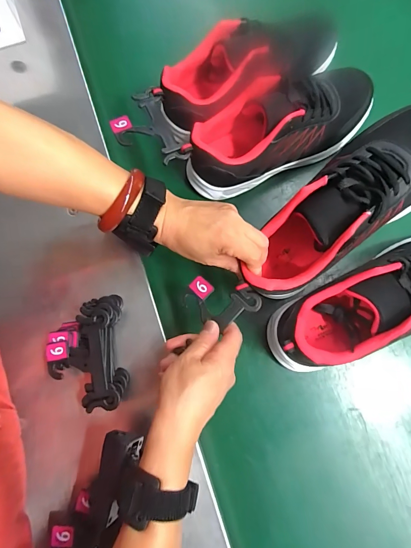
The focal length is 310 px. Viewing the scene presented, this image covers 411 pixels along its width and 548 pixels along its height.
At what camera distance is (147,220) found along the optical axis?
301 millimetres

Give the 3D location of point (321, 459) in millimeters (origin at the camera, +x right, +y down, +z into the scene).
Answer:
(134, 213, 361)

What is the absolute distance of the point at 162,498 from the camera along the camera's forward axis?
240mm

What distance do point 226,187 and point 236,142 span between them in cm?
7.0

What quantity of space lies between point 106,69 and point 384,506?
0.77m

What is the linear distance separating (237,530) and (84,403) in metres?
0.22

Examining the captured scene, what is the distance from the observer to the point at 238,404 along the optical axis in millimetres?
371

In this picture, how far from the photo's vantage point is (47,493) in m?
0.34

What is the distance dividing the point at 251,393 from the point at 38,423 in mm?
247

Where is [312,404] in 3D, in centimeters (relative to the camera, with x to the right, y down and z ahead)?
(12.7, 15.5, 37.2)

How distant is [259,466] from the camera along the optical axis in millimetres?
363

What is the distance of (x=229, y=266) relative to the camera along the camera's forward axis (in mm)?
338

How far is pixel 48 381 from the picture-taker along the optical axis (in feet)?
1.23

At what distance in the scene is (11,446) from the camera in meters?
0.28

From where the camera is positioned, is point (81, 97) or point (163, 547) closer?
point (163, 547)

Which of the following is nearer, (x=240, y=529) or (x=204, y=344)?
(x=204, y=344)

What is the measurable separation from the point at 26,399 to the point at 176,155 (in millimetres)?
329

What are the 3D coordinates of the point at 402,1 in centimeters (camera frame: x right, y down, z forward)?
(41.4, -57.3, 66.0)

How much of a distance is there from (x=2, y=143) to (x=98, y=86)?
1.436ft

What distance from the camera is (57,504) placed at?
0.34 meters

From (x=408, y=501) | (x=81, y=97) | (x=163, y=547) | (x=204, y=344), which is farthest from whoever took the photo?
(x=81, y=97)

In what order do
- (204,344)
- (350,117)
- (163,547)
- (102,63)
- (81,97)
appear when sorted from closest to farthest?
(163,547) → (204,344) → (350,117) → (81,97) → (102,63)

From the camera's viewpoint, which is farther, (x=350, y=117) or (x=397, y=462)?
(x=350, y=117)
